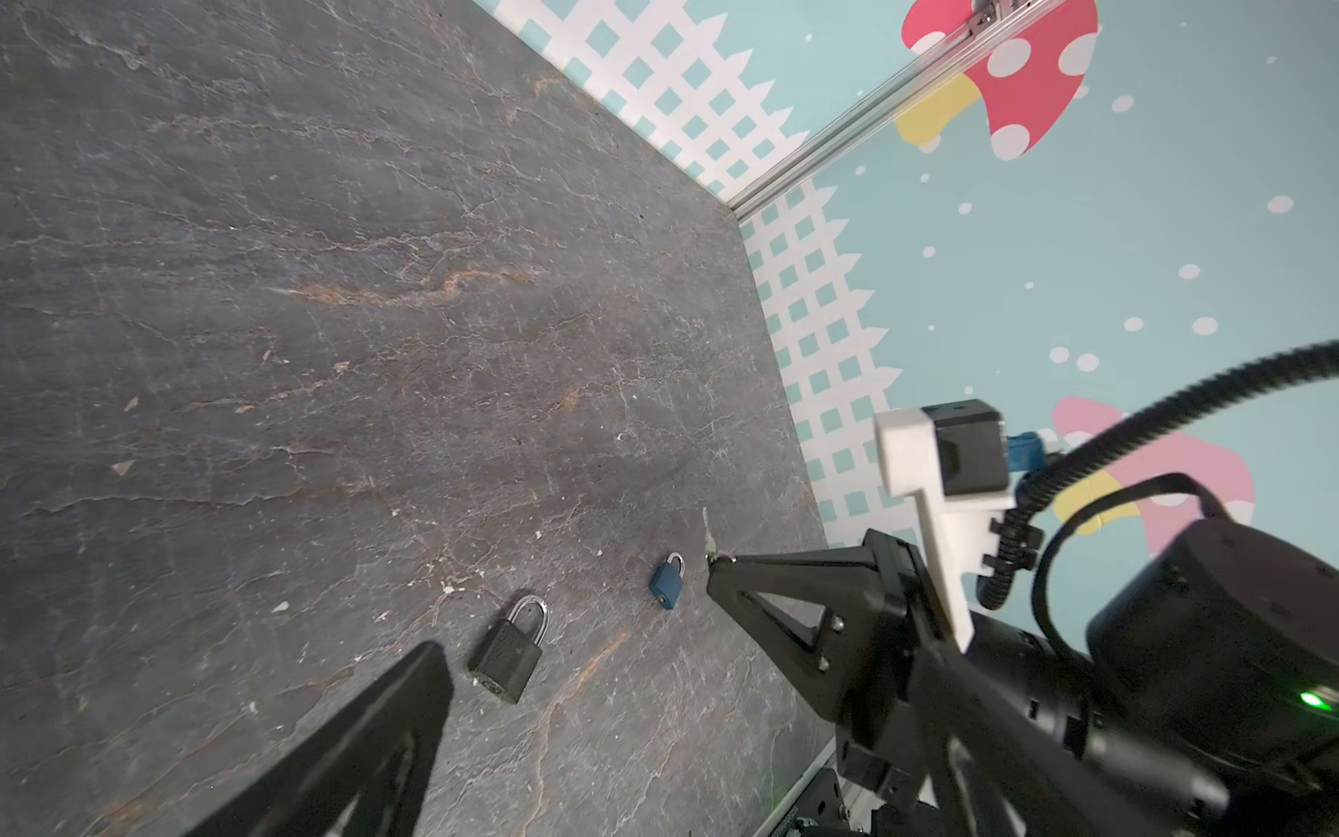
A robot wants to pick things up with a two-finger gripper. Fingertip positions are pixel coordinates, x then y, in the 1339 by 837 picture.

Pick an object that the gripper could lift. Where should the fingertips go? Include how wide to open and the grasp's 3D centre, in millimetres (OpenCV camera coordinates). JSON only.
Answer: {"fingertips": [[481, 612], [545, 669]], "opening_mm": 53, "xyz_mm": [-95, 129, 270]}

